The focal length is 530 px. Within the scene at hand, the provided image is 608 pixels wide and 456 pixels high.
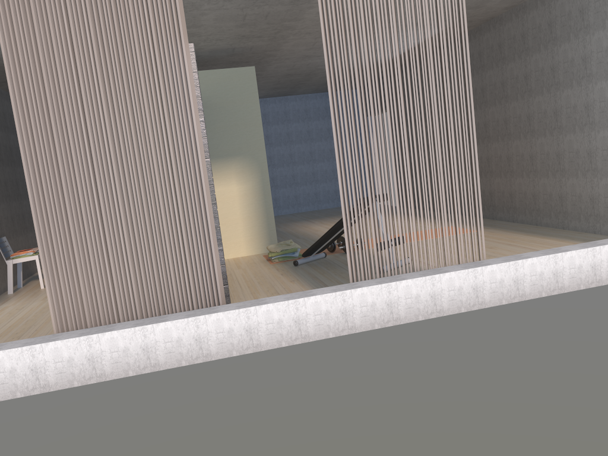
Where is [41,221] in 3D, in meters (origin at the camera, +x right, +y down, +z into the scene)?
(-1.68, -0.04, 3.37)

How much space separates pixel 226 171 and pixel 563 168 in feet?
13.7

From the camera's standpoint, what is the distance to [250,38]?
6527 mm

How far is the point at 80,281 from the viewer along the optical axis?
345 centimetres

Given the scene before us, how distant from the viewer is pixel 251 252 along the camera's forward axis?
7242 millimetres

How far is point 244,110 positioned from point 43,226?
161 inches

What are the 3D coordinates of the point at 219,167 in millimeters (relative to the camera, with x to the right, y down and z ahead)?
(-1132, -814, 7043)

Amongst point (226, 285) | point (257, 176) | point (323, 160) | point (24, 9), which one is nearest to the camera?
point (24, 9)

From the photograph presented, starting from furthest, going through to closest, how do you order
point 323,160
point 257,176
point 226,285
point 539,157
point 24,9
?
1. point 323,160
2. point 257,176
3. point 539,157
4. point 226,285
5. point 24,9

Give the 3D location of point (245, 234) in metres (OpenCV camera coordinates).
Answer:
(-0.80, 0.09, 7.20)

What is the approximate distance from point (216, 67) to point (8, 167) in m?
3.34

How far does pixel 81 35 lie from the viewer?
10.9 feet

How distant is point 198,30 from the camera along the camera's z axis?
5891 millimetres

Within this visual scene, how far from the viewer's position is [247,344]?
351 centimetres

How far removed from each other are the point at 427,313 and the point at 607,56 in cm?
354

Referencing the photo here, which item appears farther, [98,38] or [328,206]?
[328,206]

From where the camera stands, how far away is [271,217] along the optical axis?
726 centimetres

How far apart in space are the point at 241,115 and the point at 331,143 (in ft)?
19.3

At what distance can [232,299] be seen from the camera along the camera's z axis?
4856 millimetres

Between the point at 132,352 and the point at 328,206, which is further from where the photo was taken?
the point at 328,206

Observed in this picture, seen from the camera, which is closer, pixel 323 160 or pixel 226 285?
pixel 226 285

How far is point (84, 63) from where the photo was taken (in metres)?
3.34

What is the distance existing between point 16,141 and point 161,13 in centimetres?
581
